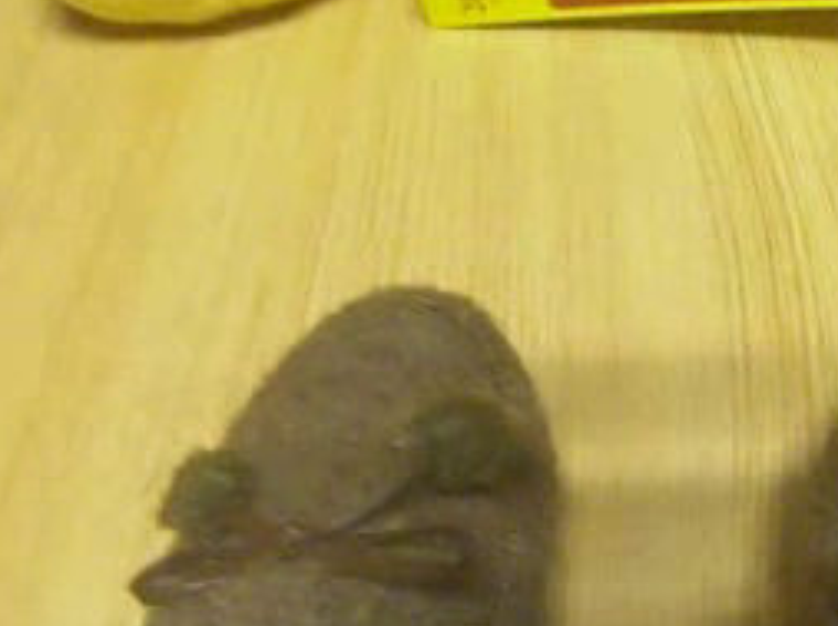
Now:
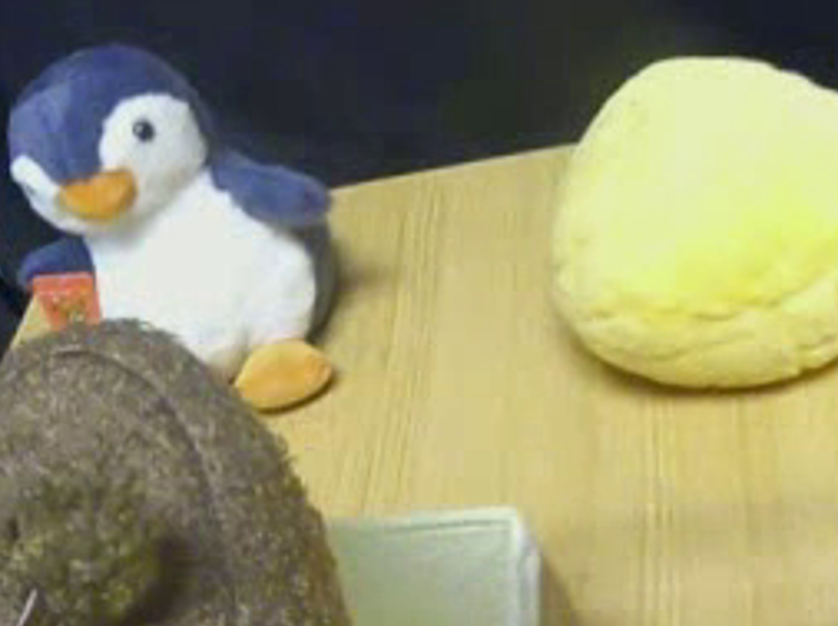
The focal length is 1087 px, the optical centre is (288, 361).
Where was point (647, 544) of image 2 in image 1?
[20, 174]
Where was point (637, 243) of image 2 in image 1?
out of view
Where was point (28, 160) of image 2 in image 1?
out of view
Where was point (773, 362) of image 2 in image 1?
out of view
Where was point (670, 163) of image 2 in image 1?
out of view
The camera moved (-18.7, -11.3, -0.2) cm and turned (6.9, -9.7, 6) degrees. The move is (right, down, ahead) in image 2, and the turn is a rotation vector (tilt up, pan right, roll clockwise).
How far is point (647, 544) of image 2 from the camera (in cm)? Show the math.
Same point in image 1: (20, 174)
Lens distortion: too large to triangulate
Depth ≈ 43.0 cm
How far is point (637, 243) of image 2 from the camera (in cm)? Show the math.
Same point in image 1: out of view, so can't triangulate
Depth ≈ 41.9 cm
